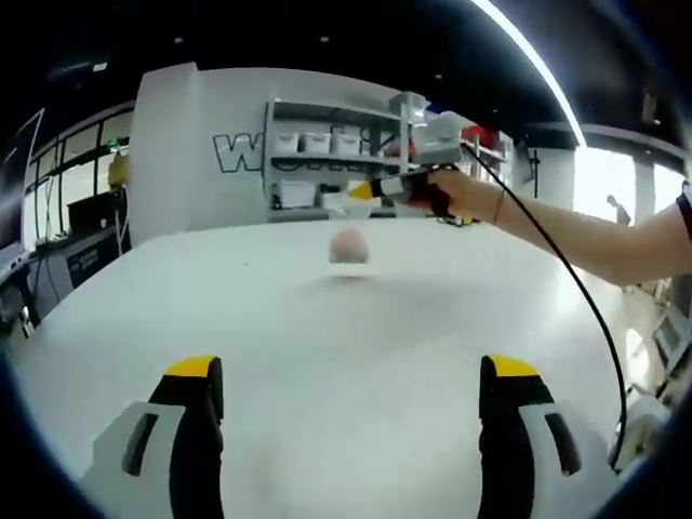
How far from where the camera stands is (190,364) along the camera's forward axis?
0.08 meters

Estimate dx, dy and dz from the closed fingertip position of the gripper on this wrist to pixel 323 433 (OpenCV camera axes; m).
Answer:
(-0.017, 0.072, 0.006)

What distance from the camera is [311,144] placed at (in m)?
2.13

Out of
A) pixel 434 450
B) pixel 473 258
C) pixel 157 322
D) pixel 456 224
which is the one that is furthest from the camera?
pixel 456 224

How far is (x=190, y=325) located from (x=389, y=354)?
24.7cm

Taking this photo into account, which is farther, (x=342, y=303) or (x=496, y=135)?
(x=496, y=135)

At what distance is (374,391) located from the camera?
171 mm

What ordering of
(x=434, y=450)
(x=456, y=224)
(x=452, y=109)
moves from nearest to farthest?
(x=434, y=450) → (x=456, y=224) → (x=452, y=109)

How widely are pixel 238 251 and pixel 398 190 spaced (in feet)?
1.51

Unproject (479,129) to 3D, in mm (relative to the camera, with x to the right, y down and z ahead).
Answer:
(2547, -2612, 3454)

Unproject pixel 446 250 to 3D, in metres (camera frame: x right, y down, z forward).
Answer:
(0.281, -0.033, 0.635)

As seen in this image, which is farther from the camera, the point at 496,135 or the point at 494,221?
the point at 496,135

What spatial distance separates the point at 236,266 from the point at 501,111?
4980 mm

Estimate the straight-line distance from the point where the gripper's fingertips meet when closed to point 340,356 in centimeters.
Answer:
10.2

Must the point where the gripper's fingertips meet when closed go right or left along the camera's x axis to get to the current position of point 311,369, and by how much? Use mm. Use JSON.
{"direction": "left", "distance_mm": 34}

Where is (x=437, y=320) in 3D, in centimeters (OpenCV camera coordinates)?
(11.3, 7.7, 27.8)

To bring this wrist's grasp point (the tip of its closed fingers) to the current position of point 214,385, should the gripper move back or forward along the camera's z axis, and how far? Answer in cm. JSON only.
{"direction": "back", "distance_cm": 4.5}

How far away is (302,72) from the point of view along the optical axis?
2172mm

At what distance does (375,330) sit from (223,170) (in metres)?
2.64

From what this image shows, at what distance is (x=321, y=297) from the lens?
339 mm

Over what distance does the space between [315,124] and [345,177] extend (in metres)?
0.82

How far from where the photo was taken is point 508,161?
3665 millimetres

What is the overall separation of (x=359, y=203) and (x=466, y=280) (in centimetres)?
25.5

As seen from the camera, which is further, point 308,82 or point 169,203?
point 308,82

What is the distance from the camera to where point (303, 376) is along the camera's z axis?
0.19 metres

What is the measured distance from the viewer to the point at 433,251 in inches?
24.07

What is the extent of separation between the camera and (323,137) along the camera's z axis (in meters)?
2.15
